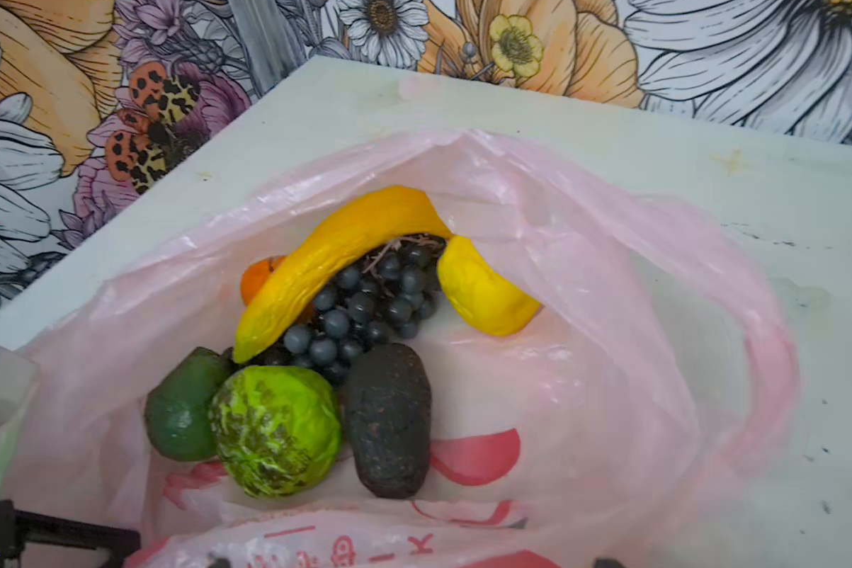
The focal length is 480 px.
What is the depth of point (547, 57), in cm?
47.5
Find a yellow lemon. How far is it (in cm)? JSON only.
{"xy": [483, 296], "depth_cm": 30.4}
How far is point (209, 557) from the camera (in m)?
0.223
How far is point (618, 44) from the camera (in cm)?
43.1
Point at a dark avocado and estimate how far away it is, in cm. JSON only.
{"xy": [389, 429], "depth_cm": 26.1}
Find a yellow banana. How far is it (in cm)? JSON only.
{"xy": [334, 251], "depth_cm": 30.4}
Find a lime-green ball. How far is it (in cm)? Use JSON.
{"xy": [276, 431], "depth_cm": 25.4}
